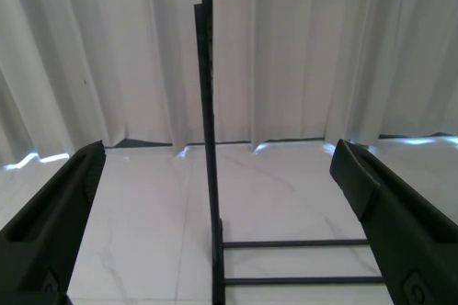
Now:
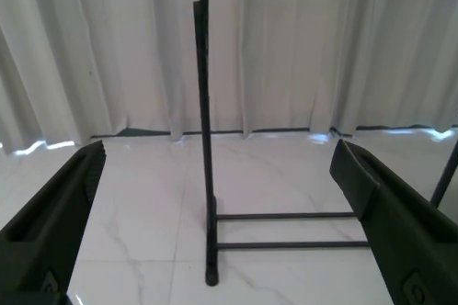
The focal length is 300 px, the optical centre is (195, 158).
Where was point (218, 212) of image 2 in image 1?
[224, 239]
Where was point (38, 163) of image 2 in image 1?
[30, 177]
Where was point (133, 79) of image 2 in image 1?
[131, 87]
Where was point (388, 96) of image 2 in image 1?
[409, 103]
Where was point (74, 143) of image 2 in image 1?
[68, 156]
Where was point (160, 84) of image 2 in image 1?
[160, 91]
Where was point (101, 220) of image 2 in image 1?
[95, 248]
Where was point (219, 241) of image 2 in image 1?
[226, 275]
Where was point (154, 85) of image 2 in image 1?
[154, 93]
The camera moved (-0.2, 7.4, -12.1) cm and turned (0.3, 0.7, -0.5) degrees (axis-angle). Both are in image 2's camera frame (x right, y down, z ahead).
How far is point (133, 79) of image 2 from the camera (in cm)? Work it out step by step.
Match in image 1: (131, 87)
Lens distortion: small
Without the rotation = (131, 87) rotated by (-0.3, -0.7, 0.5) degrees = (128, 88)
Disparity in y = 88 - 79 = 9 px, too small to triangulate
Estimated depth ~ 160.4 cm
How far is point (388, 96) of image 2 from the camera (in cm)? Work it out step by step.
Match in image 1: (409, 103)
Lens distortion: small
Without the rotation = (409, 103) rotated by (-0.3, -0.7, 0.5) degrees = (404, 107)
Disparity in x = 404 - 388 = 16 px
Pixels from centre = 404 - 195 = 209 px
Depth = (focal length * move right - pixels from centre * move ahead) / disparity = (300 * (-0.2) - 209 * (-12.1)) / 16 = (-60 - (-2528.9)) / 16 = 2468.9 / 16 = 154.3 cm
